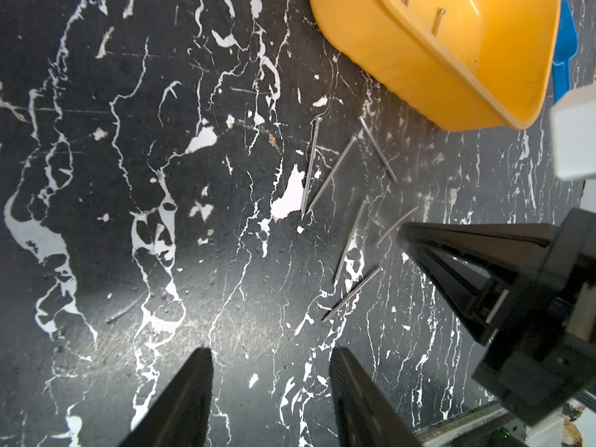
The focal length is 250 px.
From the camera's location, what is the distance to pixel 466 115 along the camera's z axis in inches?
9.23

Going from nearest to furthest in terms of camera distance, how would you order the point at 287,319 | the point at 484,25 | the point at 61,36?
the point at 61,36 < the point at 287,319 < the point at 484,25

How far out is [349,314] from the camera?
236 millimetres

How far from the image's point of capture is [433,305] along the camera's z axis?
1.005 ft

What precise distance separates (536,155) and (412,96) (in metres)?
0.33

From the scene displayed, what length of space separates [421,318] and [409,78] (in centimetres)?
22.6

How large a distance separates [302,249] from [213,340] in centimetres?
8.9

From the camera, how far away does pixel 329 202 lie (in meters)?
0.21

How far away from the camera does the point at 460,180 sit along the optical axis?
12.43 inches

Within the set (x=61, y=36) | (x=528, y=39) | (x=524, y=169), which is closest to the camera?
(x=61, y=36)

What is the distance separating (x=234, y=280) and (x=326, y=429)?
161 mm

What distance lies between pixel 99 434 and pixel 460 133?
402mm

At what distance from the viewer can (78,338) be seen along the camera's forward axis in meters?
0.13

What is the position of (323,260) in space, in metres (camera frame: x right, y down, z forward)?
(0.019, 0.028, 0.215)

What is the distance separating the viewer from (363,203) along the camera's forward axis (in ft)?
0.76

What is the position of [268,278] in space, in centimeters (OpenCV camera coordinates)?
(-2.3, 3.8, 18.9)

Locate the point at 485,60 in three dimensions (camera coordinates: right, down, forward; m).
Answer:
(0.203, -0.168, 0.296)

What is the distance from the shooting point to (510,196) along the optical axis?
38.6 cm

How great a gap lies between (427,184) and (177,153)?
24.9cm

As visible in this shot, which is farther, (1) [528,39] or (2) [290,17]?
(1) [528,39]

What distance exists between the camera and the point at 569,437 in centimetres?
56.4

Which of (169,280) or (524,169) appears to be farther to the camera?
(524,169)

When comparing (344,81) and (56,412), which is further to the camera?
(344,81)
